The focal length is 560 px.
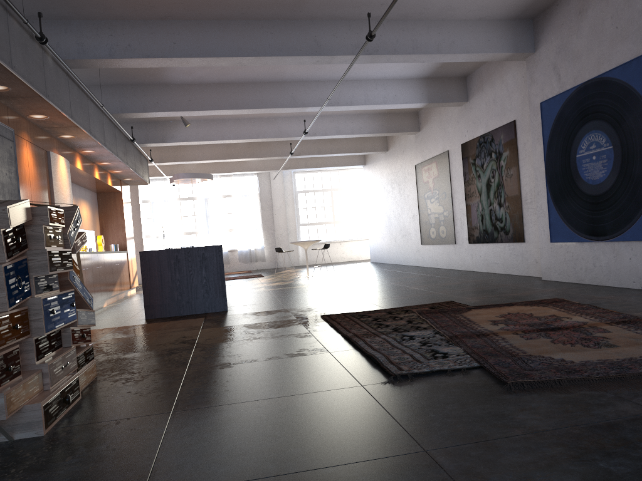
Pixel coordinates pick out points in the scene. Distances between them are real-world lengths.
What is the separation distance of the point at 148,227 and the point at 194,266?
46.3 feet

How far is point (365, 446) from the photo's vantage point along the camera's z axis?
7.74 feet

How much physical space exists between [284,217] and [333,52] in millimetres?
14254

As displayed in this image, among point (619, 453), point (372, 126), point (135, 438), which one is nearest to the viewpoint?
point (619, 453)

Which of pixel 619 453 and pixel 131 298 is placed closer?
pixel 619 453

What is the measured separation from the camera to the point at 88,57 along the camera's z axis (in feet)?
23.3

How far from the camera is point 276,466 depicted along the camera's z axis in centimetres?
222

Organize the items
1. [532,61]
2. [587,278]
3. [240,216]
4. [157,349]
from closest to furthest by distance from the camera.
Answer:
[157,349] < [587,278] < [532,61] < [240,216]

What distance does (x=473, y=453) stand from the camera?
219 centimetres

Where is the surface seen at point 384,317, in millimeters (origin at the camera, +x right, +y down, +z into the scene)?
(422, 692, 5945)

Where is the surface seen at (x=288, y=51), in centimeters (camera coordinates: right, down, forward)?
(-77, -278, 764)

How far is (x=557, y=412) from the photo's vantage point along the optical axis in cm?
259

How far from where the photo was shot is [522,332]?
4388 mm

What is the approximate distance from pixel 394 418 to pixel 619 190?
544 centimetres

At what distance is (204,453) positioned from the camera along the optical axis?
2.44 m

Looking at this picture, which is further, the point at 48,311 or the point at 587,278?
the point at 587,278

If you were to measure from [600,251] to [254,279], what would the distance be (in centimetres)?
1017

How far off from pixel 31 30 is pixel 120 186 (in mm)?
7594

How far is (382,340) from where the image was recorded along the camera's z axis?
462 centimetres

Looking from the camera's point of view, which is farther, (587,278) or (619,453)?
(587,278)

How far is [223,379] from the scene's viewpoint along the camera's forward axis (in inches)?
150

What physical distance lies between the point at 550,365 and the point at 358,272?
1141 cm

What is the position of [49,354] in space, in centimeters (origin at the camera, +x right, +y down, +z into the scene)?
(-182, 63, 343)
